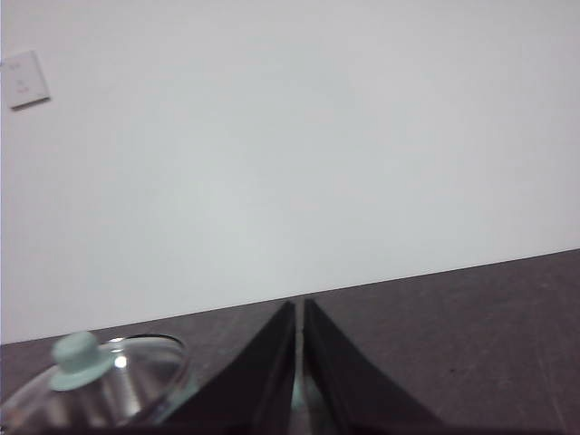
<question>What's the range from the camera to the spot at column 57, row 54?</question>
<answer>About 758 mm.</answer>
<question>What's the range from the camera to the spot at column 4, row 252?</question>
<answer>About 879 mm.</answer>
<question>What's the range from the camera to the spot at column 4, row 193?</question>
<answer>About 845 mm.</answer>
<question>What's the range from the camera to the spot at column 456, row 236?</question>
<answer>About 745 mm.</answer>
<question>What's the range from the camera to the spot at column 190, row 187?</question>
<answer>About 786 mm.</answer>
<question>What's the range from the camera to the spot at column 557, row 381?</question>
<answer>About 422 mm.</answer>
